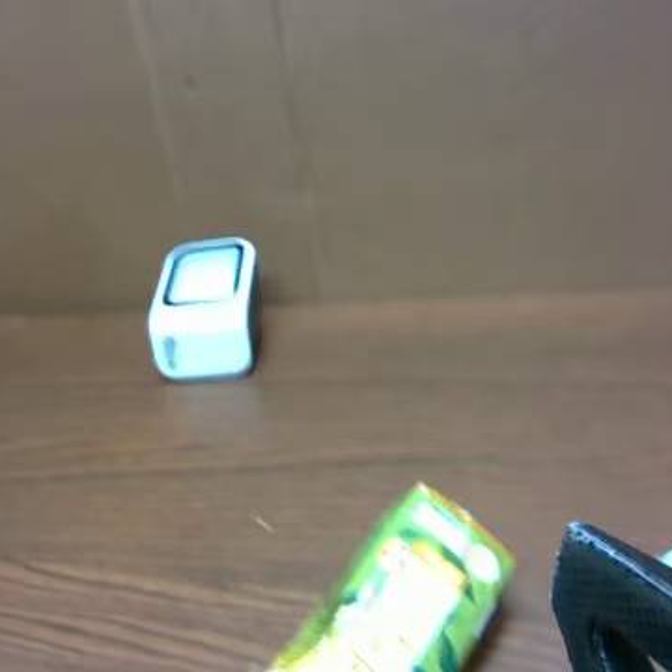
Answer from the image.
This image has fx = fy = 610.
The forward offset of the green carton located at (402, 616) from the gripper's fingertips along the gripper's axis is 10.3 cm.
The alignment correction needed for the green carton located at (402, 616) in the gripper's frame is 5.8 cm right and 13.4 cm down.
